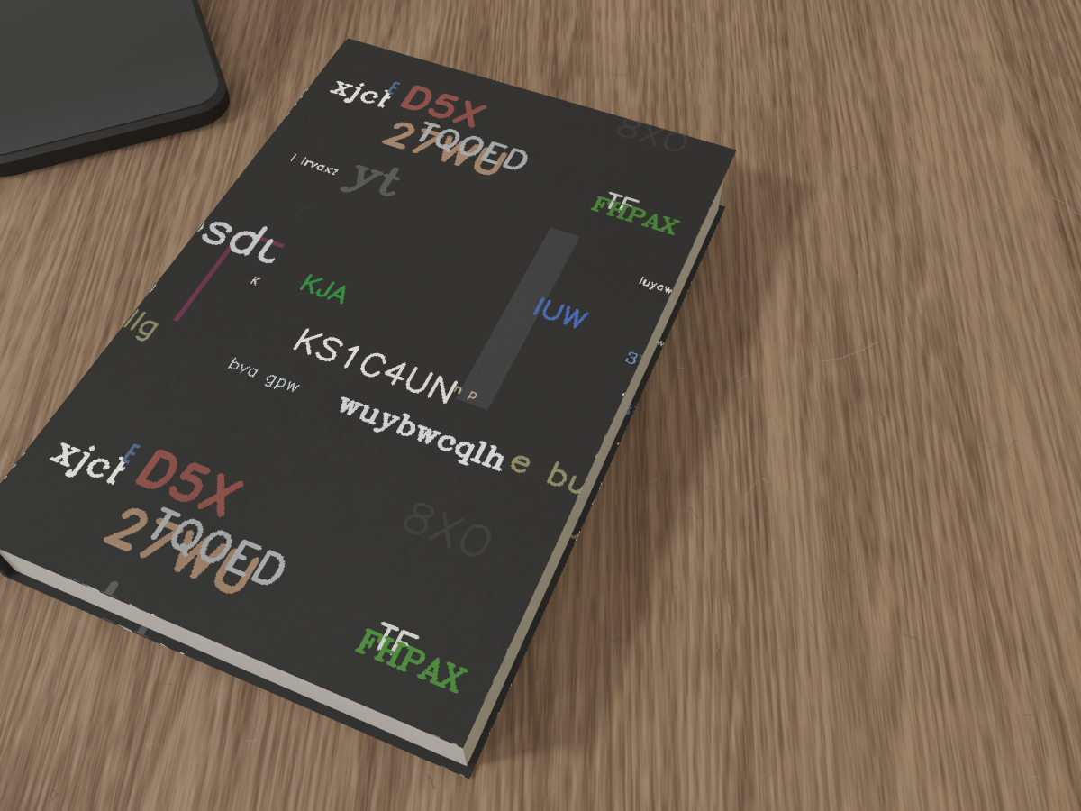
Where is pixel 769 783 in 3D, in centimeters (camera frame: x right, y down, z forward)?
(4.8, 8.0, 23.8)

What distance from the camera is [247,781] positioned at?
0.783 ft

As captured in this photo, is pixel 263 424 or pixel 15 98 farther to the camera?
pixel 15 98

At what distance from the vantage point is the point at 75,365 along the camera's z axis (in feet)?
0.976

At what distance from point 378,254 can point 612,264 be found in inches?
2.34

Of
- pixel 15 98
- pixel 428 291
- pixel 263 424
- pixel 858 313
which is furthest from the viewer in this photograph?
pixel 15 98

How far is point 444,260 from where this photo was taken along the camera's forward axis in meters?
0.286

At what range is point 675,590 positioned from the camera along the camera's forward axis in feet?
0.859

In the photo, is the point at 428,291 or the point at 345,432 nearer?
the point at 345,432

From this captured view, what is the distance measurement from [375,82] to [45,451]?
0.138 metres

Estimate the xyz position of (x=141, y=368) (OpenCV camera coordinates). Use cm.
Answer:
(-9.5, -0.9, 26.8)

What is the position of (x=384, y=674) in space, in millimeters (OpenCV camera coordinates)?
(-31, 54, 227)

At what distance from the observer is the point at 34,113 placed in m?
0.338

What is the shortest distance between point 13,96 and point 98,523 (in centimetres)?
16.6

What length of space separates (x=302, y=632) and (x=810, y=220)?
186 millimetres

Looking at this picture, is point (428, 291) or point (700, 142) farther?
point (700, 142)

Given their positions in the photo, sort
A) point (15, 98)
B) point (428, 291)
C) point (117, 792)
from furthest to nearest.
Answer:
point (15, 98), point (428, 291), point (117, 792)

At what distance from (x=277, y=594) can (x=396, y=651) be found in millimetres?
29

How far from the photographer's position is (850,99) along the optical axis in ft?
1.153

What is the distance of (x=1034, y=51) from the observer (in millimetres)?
363

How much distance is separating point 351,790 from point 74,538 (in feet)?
0.265

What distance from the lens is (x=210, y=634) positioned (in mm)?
232

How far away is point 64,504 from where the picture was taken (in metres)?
0.249
